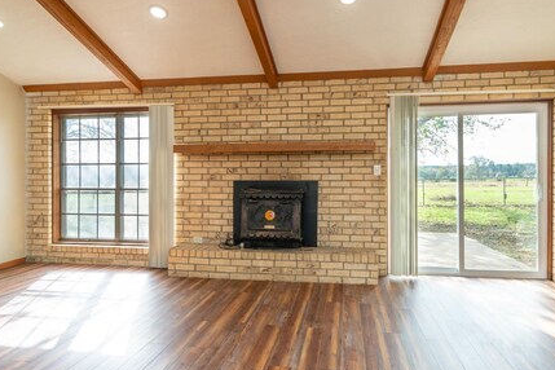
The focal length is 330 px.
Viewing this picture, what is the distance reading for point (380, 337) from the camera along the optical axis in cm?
251

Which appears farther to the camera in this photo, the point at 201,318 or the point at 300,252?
the point at 300,252

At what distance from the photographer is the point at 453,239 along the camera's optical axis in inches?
161

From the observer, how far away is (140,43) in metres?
3.85

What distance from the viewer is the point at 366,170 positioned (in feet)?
13.3

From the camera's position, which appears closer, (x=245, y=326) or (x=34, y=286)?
(x=245, y=326)

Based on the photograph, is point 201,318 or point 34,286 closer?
point 201,318

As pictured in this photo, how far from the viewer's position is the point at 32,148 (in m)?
4.96

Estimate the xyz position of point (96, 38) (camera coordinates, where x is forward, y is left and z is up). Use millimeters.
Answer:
(3758, 1989, 1630)

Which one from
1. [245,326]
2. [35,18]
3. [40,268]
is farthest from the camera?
[40,268]

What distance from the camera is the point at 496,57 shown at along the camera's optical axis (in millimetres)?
3615

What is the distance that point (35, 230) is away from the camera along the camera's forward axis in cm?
496

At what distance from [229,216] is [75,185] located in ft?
7.98

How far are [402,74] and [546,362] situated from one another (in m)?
3.08

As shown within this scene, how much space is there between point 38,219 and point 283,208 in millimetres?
3579

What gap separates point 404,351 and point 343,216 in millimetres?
1974

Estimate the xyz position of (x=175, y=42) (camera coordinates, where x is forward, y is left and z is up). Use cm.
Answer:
(378, 114, 161)

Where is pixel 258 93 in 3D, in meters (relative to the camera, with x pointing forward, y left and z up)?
(4.31, 0.24, 1.19)

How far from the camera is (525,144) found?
3.90 m

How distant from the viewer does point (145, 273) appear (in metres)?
4.30

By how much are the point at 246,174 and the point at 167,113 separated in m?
1.35

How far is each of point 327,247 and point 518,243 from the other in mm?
2316

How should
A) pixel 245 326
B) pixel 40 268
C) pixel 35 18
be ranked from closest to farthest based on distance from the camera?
pixel 245 326, pixel 35 18, pixel 40 268
